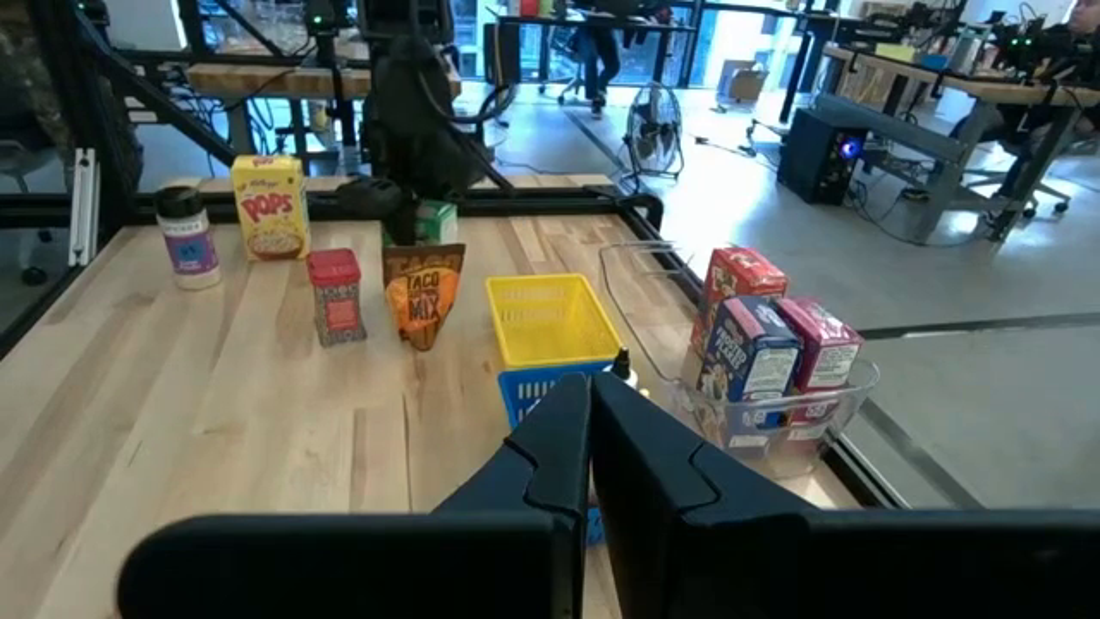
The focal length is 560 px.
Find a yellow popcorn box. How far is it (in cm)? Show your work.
Pixel: (268, 205)
Edge pixels: (264, 157), (276, 258)
Size in the image = √((276 - 264)² + (258 - 157)²) = 102 px
Actual size ≈ 12.4 cm
Depth = focal length × actual size / size in the image = 560 × 12.4 / 102 = 68.1 cm
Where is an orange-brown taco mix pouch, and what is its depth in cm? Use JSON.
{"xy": [423, 294], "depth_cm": 56.0}
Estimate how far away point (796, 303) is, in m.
0.477
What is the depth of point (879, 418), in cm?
181.4
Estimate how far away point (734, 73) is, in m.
4.845
